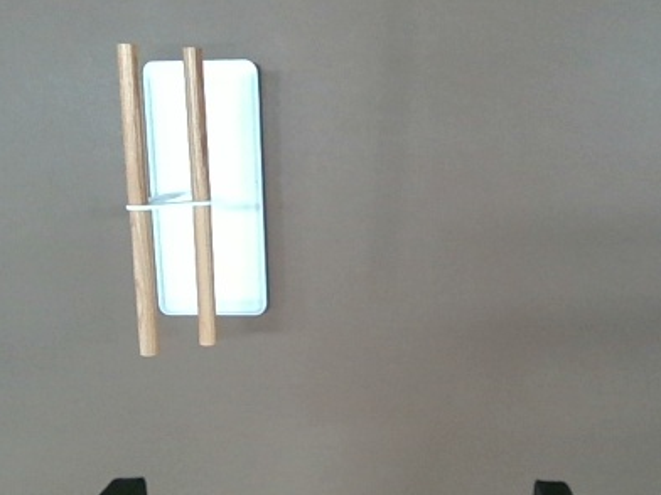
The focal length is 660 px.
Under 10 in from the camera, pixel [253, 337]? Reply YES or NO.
NO
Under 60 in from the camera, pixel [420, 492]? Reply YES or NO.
YES
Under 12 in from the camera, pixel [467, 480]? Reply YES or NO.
NO
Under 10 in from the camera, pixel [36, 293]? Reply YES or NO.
NO
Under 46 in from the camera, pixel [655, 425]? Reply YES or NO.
YES
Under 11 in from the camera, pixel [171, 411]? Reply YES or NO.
NO
